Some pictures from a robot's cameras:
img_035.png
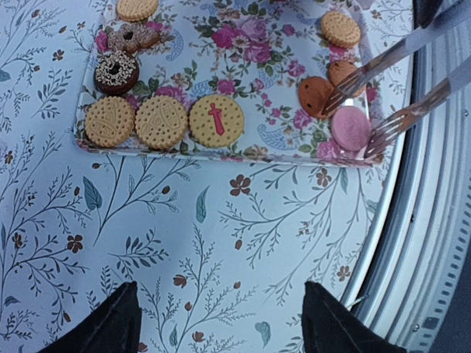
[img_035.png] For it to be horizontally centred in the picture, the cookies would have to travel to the right.
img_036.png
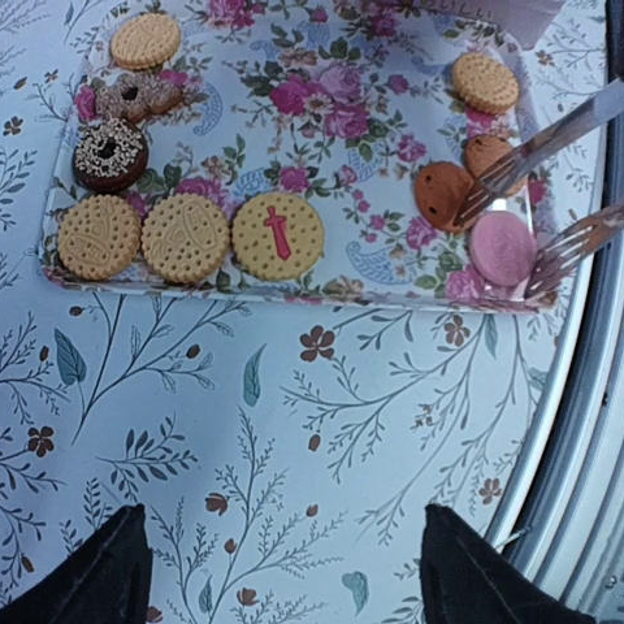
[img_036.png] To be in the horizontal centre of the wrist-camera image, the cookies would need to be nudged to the right.
